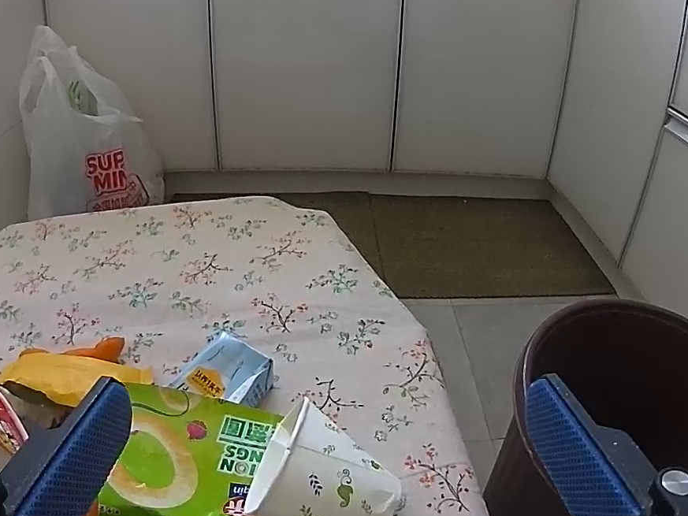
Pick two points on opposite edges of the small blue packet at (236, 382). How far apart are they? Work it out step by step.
True size ≈ 5.9 cm
Endpoints: (196, 355), (260, 398)
Size in the image = √((260 - 196)² + (398 - 355)²) = 77 px
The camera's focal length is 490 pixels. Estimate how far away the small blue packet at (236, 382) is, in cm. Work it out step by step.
Distance = focal length · true size / size in the image = 490 · 5.9 / 77 = 37.5 cm
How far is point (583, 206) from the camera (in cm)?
97.3
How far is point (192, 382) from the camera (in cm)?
33.8
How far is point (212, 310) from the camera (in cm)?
45.5
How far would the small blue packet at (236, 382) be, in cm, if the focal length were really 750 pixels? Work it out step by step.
Distance = focal length · true size / size in the image = 750 · 5.9 / 77 = 57.5 cm
